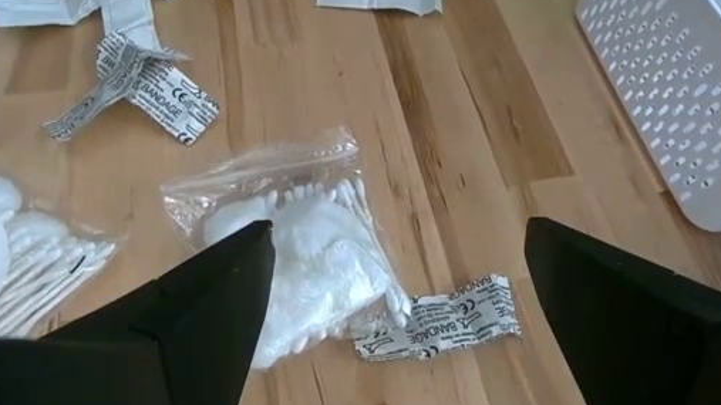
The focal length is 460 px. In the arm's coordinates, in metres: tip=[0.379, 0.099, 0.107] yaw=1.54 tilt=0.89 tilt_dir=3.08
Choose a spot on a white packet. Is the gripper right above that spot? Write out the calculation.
White packet: pixel (293, 185)
Where the gripper would land: (378, 320)
Offset right in the picture ≈ -0.042 m
Offset up in the picture ≈ 0.067 m
Picture right, in the arm's axes = (cos(yaw), sin(yaw)) = (cos(1.54), sin(1.54)) = (0.031, 1.000)
Picture up, in the arm's axes = (-sin(yaw), cos(yaw)) = (-1.000, 0.031)
Move = offset right × picture right + offset up × picture up = -0.042 × (0.031, 1.000) + 0.067 × (-1.000, 0.031) = (-0.068, -0.040) m
Target = tip + move = (0.379, 0.099) + (-0.068, -0.040) = (0.311, 0.059) m
Distance to move = √((-0.068)² + (-0.040)²) = 0.079 m
Lined up (within 0.02 m)? 0.079 ≥ 0.02, so no
